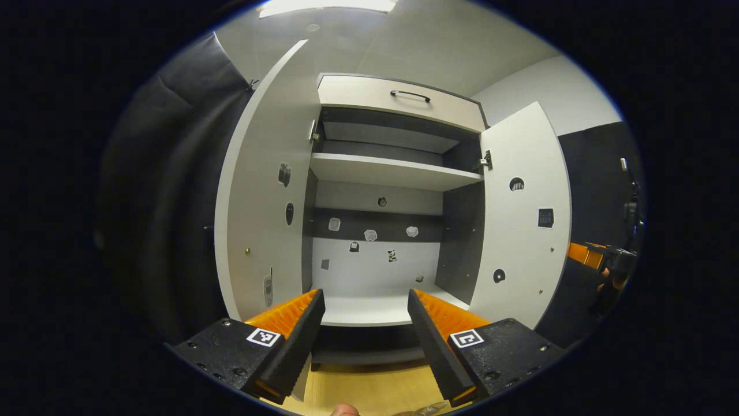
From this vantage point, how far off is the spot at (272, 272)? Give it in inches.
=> about 8.1 inches
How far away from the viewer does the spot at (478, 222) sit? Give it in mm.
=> about 463 millimeters
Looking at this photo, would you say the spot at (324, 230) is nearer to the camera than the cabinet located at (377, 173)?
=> no
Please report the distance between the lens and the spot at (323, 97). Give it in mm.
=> about 389 millimeters
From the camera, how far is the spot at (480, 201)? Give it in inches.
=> about 18.0 inches
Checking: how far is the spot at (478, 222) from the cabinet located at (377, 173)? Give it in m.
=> about 0.333 meters
